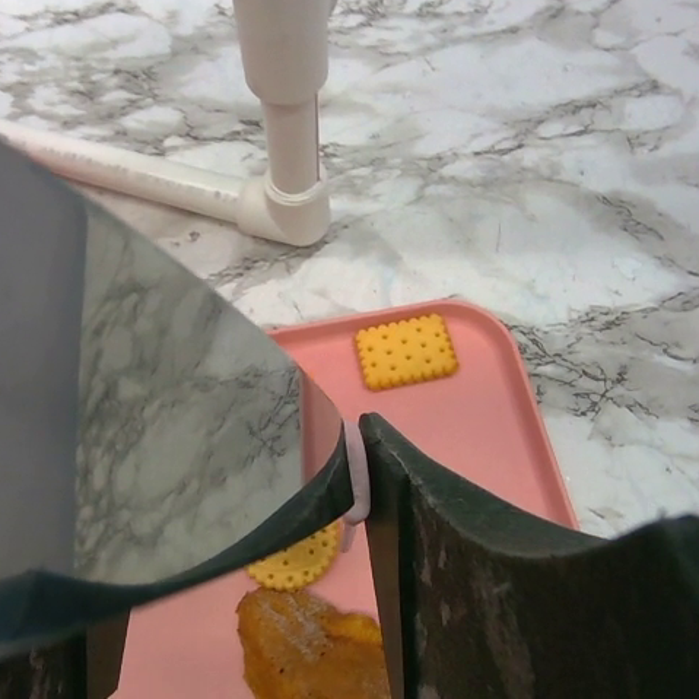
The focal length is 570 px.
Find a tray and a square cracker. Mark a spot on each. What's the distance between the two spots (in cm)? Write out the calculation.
Tray: pixel (469, 422), depth: about 28.0 cm
Square cracker: pixel (406, 350), depth: about 29.0 cm
Gap in the image plane: about 4.6 cm
Depth gap = 29.0 - 28.0 = 1.0 cm
Straight-line distance = sqrt(gap in the image plane^2 + depth gap^2) = sqrt(4.6^2 + 1.0^2) = 4.7 cm
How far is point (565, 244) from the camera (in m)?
0.316
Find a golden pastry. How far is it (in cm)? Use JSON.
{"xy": [308, 650], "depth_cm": 23.7}
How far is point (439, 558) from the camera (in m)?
0.075
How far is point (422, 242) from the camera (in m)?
0.327
